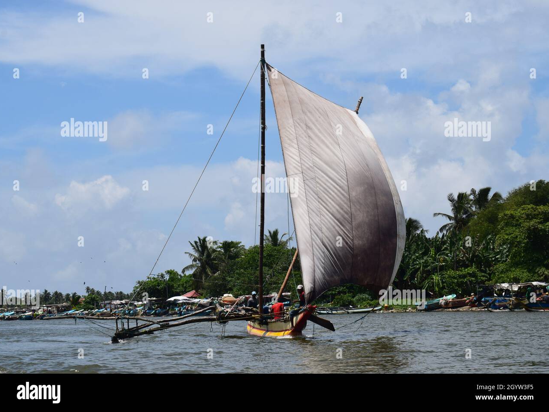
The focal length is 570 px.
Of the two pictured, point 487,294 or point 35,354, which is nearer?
point 35,354

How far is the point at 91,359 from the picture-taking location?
865 inches

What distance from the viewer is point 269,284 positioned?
69.0 metres

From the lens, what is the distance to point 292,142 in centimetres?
2766

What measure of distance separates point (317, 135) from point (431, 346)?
11.1 meters

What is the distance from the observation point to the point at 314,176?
26685 mm

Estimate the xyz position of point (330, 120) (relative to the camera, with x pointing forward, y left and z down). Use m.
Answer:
(28.92, -2.86, -4.31)

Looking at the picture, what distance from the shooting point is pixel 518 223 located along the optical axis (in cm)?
5569

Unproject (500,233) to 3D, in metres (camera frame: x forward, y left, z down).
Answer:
(58.25, -23.08, 2.83)

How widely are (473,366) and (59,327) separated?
52.2 meters

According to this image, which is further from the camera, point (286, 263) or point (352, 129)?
point (286, 263)

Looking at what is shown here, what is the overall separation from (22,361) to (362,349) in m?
13.5

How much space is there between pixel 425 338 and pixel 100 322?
4897cm

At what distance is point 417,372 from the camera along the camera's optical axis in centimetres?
1614

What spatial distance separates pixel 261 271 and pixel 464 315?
80.8 ft

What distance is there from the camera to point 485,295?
190ft

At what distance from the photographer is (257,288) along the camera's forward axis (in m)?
74.8

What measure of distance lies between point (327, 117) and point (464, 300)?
118ft

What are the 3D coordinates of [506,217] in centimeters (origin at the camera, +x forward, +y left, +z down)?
(5707, -2317, 118)

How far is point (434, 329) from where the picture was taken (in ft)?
108
